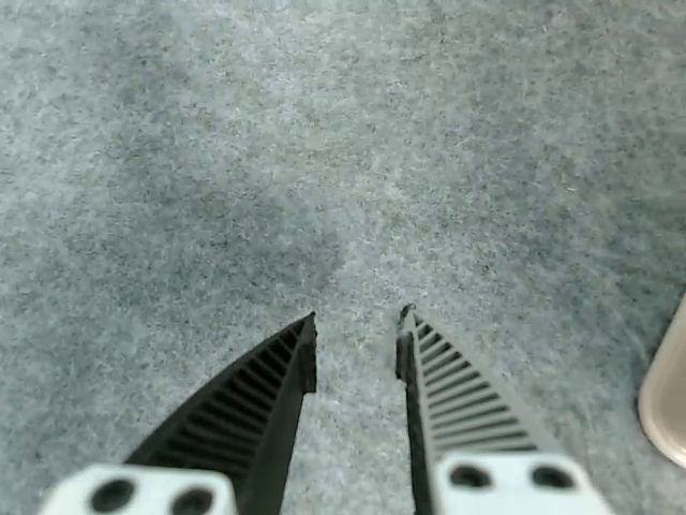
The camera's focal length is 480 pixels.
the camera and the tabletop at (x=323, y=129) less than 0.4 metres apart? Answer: yes
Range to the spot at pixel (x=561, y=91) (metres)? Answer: about 0.189 metres
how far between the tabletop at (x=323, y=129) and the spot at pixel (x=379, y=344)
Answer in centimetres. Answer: about 8.6 centimetres
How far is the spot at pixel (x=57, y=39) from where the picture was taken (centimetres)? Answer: about 20.3 centimetres
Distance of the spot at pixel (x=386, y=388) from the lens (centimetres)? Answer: about 16.7 centimetres
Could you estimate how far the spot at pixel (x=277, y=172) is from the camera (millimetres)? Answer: about 187 millimetres
